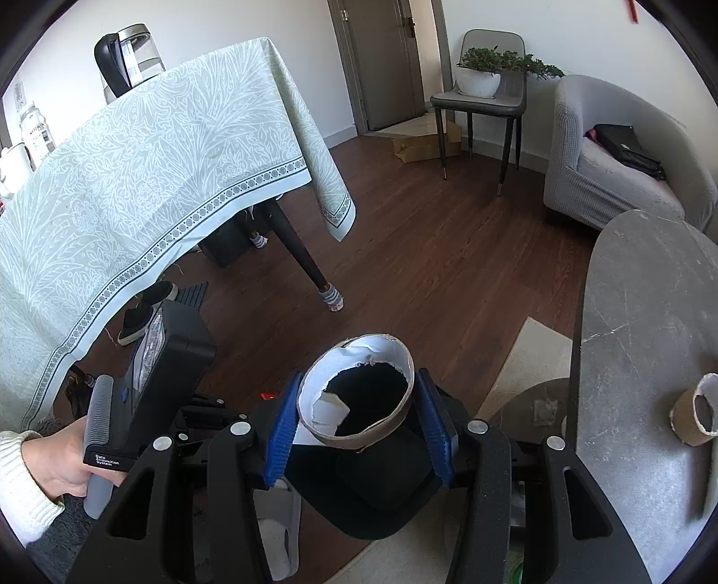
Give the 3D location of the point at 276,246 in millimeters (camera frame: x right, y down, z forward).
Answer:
(-340, -234, 1099)

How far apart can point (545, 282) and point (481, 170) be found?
32.84 inches

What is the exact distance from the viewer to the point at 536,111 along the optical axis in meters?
0.949

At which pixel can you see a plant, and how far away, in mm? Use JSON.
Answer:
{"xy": [485, 90], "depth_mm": 863}

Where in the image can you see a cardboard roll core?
(357, 395)

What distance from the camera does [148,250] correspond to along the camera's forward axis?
12.49 inches

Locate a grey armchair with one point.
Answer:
(628, 157)

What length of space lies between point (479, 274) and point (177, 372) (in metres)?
0.851

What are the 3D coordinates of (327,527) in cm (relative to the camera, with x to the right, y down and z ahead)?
(-6.5, 47.8, 44.3)

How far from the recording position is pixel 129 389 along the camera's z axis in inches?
4.37

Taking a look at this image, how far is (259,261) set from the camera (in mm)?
1061

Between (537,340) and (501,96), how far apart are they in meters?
1.141

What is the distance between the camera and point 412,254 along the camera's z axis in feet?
3.024

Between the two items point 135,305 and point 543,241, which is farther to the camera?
point 135,305

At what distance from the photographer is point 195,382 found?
122 mm

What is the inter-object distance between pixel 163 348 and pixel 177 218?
33.0cm

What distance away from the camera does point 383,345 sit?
0.407 ft

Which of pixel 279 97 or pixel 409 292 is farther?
pixel 409 292

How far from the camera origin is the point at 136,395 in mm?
103

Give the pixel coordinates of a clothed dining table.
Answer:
(135, 180)

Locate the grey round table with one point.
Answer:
(637, 315)

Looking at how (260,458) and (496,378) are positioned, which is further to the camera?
(496,378)
